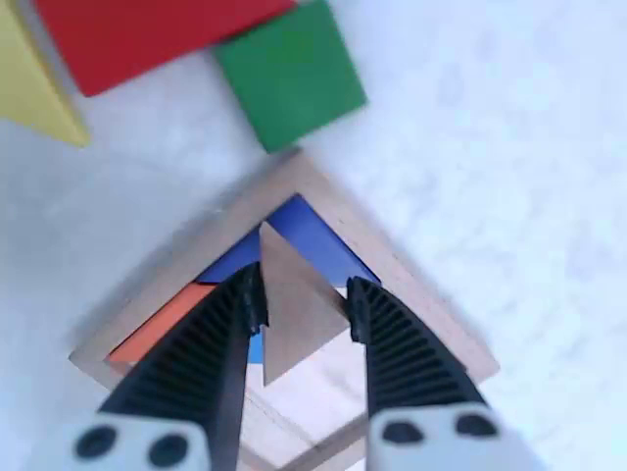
What's the range from the camera to the spot at pixel (x=387, y=185)? A rough figure will do.
Somewhere near 148 millimeters.

Where in the image can you see the yellow triangle? It may not be in the frame, in which case answer not visible.
(x=24, y=88)

Where in the image do you see a green square, and how far from the camera (in millimetres)? It may not be in the frame, in which case answer not visible.
(x=289, y=75), 131 millimeters

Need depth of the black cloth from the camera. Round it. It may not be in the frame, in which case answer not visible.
not visible

